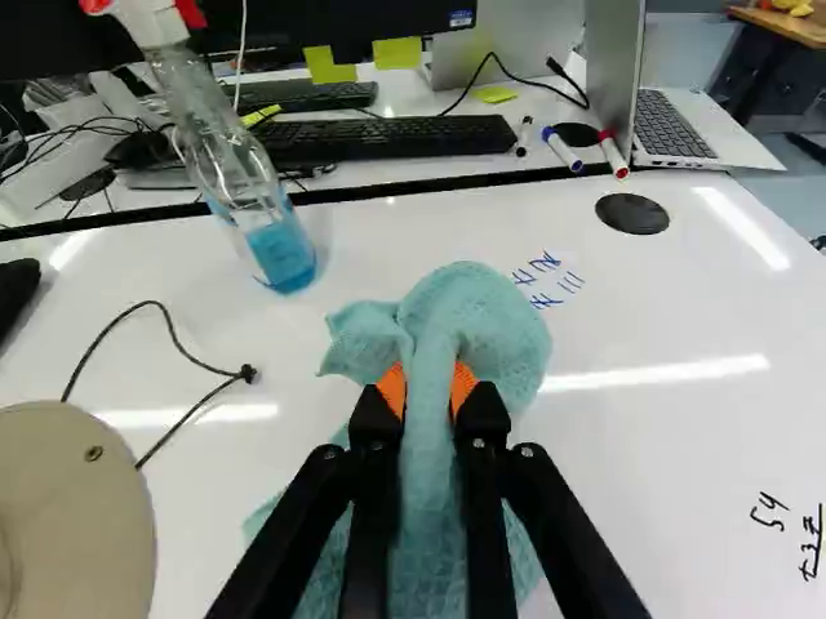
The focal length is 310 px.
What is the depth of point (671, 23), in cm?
163.9
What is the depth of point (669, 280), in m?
0.335
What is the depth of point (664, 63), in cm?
180.7
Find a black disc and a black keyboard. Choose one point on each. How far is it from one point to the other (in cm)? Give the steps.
Black disc: pixel (629, 213), depth ≈ 40.0 cm
Black keyboard: pixel (297, 96), depth ≈ 63.5 cm
Offset across the image ≈ 62.3 cm
Depth offset = 63.5 - 40.0 = 23.5 cm
Straight-line distance = √(offset across the image² + depth offset²) = √(62.3² + 23.5²) = 66.6 cm
